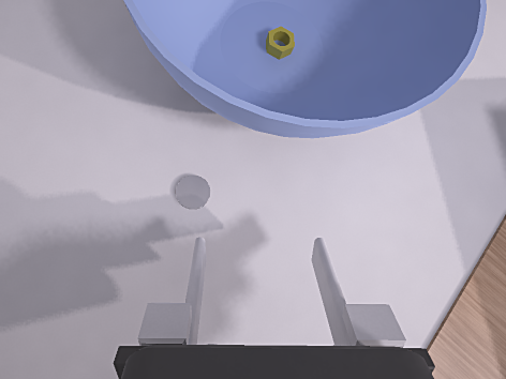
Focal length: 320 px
Check whether the coin lies right of the TCP. Return JSON.
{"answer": false}

Is the separation between the nut and the tool tip below 20 cm? Return JSON.
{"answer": true}

Gripper needs to go left or right to reach the bowl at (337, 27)? Return JSON.
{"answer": "right"}

The point at (237, 117) — how much sideways and how much up or down to line up? (Unit: cm) Return JSON. Use signs: + is right and down.
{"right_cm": -1.0, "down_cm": -5.9}

how far to strafe and how far to raise or lower to aim at the point at (112, 195)
(Unit: cm) Return JSON. Count right and down as positive.
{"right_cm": -7.7, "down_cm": -0.7}

How much approach distance remains between the fingertips and the bowl? (Unit: cm) Return JSON.
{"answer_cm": 12.2}

My hand camera: how far up or down to the coin from my aim? (Unit: cm) Return JSON. Use signs: + is down.
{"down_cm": -0.7}

Report the distance the coin lies ahead of the fingertips along the gripper's heading. (Unit: cm) Return JSON.
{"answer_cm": 3.6}

